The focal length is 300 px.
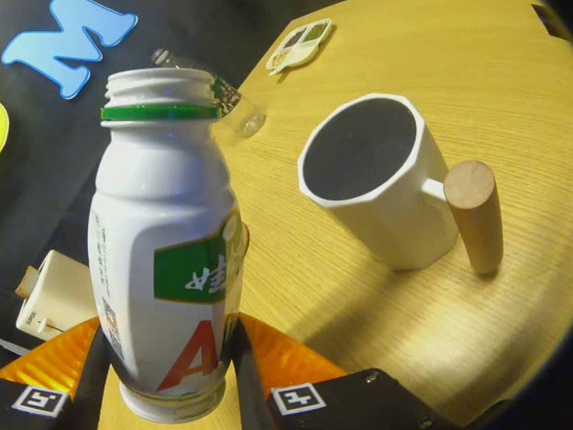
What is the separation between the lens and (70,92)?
55.2 cm

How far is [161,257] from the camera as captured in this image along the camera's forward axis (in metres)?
0.079

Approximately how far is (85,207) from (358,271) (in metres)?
0.733

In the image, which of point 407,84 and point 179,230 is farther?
point 407,84

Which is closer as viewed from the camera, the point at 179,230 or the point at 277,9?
the point at 179,230

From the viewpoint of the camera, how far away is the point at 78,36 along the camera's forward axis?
510mm

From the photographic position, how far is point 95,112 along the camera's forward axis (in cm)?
61.0

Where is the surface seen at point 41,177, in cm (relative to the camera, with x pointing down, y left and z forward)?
(-10.6, 62.3, 56.6)

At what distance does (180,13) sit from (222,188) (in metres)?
0.918

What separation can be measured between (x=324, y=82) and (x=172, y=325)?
0.479 meters

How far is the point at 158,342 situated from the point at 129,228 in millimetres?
52

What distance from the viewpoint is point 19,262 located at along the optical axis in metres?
0.571

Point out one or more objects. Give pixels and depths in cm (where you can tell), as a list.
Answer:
- wooden table (407, 334)
- white cup (380, 178)
- small coaster (302, 46): 57.2 cm

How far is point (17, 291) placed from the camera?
354 millimetres

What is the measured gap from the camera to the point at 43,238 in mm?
605

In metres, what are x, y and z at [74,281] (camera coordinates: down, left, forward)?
(0.151, 0.369, 0.424)

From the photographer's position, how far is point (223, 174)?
0.092 metres

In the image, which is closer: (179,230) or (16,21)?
(179,230)
